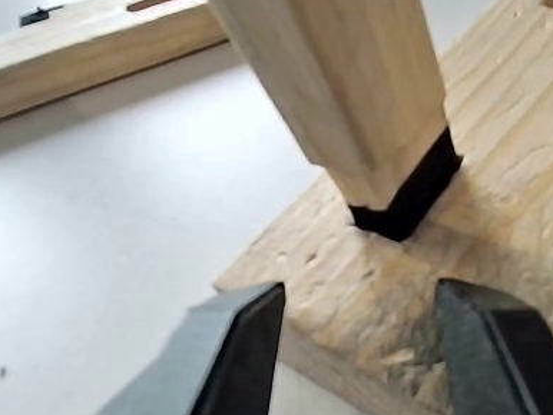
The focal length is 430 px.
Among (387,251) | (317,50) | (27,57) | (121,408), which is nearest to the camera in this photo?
(121,408)

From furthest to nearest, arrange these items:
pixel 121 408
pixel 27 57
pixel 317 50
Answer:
pixel 27 57, pixel 317 50, pixel 121 408

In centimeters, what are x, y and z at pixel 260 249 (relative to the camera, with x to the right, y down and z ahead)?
(-0.5, 1.2, 12.5)

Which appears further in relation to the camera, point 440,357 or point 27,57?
point 27,57

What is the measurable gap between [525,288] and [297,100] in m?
0.07

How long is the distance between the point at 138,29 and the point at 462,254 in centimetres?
19.9

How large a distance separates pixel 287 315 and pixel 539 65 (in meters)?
0.13

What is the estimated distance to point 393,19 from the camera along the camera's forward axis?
3.52 inches

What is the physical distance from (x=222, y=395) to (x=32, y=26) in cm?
25.0

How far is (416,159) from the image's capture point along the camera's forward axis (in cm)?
10.8

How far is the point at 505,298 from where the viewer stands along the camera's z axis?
0.07 m

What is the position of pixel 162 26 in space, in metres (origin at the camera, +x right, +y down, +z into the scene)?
(-0.054, -0.087, 0.244)

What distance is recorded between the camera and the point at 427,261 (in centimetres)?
10.6

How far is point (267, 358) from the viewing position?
3.35 inches

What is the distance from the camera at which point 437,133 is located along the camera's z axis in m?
0.11

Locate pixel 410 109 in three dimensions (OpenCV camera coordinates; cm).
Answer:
(3.1, -2.2, 10.1)

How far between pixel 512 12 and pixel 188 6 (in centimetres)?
15.3

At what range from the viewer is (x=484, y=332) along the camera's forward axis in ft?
0.21

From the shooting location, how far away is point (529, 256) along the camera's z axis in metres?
0.10

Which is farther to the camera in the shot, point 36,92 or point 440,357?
point 36,92

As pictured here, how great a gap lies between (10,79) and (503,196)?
22.1 cm

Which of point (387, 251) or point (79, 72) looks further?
point (79, 72)

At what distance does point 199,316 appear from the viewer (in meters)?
0.08
